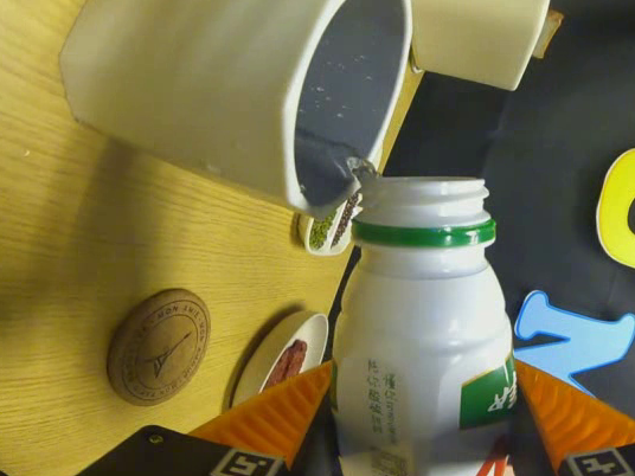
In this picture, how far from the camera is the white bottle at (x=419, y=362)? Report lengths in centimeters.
About 8.7 cm from the camera.
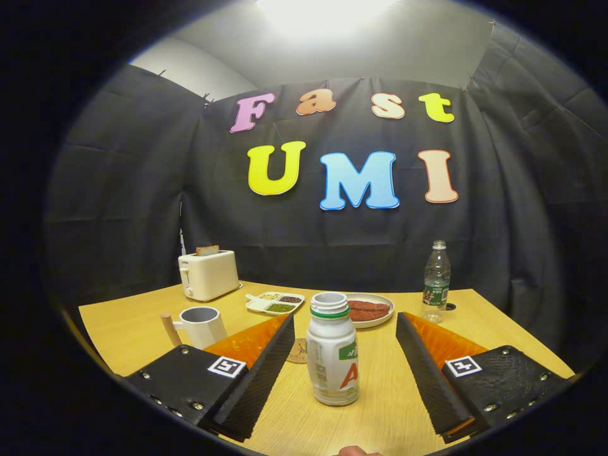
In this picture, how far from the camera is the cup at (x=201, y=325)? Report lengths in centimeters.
About 27.2 cm from the camera.
